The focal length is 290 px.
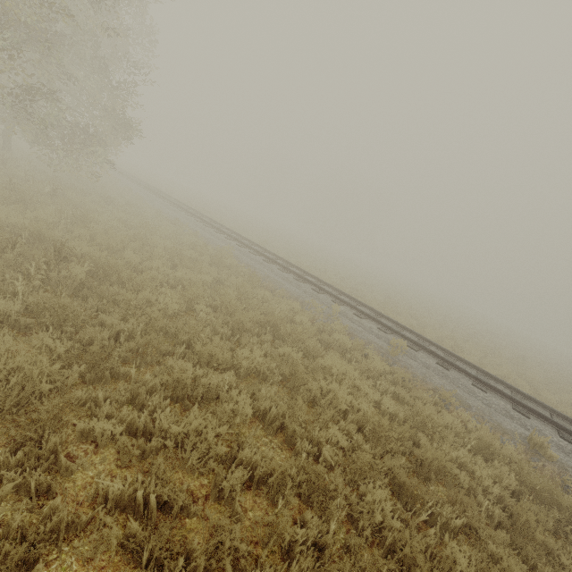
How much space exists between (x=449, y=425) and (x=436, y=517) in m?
2.99

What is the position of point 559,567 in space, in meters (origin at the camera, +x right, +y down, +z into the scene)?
(3.75, 3.87, 3.93)

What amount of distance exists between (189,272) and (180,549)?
7256mm

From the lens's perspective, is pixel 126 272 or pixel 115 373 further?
pixel 126 272

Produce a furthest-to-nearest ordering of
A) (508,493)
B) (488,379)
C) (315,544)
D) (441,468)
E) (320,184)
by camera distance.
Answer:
(320,184) > (488,379) > (508,493) > (441,468) > (315,544)

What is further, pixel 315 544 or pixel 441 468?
pixel 441 468

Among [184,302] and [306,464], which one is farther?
[184,302]

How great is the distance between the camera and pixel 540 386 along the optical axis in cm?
1404

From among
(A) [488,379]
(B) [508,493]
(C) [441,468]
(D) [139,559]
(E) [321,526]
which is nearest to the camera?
(D) [139,559]

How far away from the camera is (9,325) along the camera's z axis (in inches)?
172

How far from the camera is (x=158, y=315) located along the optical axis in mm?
5137

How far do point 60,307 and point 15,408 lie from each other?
198 cm

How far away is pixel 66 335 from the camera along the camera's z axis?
172 inches

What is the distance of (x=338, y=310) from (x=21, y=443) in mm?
8676

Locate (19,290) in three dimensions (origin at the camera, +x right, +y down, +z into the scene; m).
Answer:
(-4.29, 0.08, 4.60)

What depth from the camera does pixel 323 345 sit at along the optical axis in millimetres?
8477

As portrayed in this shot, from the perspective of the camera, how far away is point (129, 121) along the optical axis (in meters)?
14.2

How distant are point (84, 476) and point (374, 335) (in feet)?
28.7

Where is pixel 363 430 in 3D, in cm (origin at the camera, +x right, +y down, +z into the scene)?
(137, 255, 506)

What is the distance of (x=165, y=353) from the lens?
521 cm

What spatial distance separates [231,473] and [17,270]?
206 inches

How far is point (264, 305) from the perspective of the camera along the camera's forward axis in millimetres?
9328

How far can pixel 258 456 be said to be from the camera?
352cm
